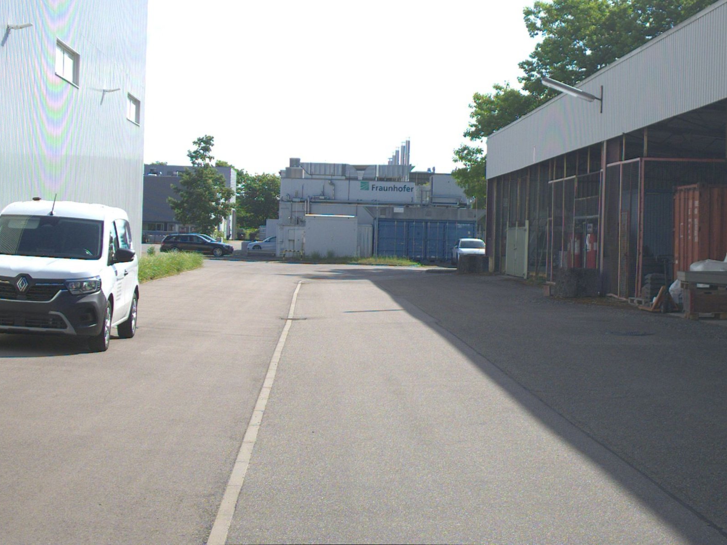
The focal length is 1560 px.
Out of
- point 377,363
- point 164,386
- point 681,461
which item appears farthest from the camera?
point 377,363

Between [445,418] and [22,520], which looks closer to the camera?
[22,520]

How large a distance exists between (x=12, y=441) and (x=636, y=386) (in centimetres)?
706

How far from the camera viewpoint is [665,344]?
21983 millimetres

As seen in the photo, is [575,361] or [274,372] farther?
[575,361]

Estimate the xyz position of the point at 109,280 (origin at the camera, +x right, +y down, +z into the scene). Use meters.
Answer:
(-3.06, 0.10, 18.72)

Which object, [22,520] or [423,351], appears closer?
[22,520]

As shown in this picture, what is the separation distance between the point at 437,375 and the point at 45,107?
80.4 ft

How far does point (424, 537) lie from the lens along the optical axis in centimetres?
806

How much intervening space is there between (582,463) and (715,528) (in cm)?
236

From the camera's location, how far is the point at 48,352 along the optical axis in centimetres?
1813

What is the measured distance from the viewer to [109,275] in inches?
725

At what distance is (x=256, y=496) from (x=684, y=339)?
14.5 metres

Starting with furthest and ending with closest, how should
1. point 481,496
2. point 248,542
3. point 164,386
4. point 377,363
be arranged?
point 377,363 → point 164,386 → point 481,496 → point 248,542

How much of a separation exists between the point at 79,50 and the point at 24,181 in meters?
9.30

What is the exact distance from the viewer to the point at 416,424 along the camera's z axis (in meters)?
12.7

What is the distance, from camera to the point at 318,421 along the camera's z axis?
13.0 m

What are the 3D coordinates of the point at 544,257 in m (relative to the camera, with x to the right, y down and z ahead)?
(6.29, -0.51, 54.27)

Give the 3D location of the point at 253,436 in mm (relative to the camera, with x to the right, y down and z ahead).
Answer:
(-854, 1268, 12093)

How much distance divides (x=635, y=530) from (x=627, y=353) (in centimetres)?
1228

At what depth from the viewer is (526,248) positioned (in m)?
58.3

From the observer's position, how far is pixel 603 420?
12.9 metres

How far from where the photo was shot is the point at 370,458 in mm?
10872
